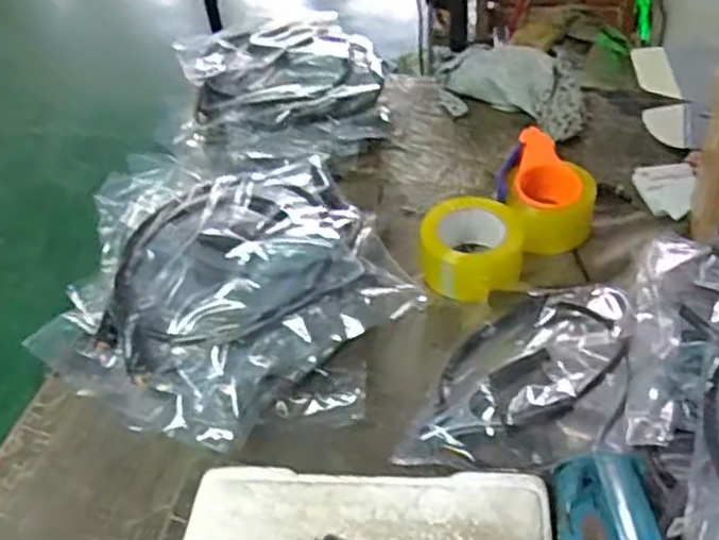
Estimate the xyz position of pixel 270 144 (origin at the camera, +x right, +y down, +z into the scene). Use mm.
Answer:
(-116, -164, 960)

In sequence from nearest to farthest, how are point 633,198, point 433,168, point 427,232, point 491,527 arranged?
point 491,527
point 427,232
point 633,198
point 433,168

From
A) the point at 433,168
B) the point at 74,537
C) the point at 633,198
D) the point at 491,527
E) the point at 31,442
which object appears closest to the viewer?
the point at 491,527

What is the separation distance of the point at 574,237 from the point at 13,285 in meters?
1.875

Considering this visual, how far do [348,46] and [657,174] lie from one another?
0.477 m

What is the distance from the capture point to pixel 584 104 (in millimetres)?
1069

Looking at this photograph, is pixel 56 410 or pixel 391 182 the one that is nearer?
pixel 56 410

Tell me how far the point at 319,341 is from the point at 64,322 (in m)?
0.270

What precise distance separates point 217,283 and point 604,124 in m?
0.623

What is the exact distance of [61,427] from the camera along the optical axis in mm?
769

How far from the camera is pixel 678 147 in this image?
38.57 inches

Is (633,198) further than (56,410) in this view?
Yes

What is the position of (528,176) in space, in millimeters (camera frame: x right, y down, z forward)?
(208, -115, 893)

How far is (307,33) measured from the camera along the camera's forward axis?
3.590 feet

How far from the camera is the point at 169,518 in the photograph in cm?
67.7

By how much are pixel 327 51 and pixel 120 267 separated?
46.5cm

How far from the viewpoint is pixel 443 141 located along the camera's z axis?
108.4 cm

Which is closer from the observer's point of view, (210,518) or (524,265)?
(210,518)

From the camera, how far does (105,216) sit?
2.675 feet

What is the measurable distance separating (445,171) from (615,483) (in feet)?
1.894

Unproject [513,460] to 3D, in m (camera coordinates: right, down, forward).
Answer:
(0.137, 0.170, 0.645)

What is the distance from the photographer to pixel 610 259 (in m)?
0.876

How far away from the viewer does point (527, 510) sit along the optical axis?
576 millimetres
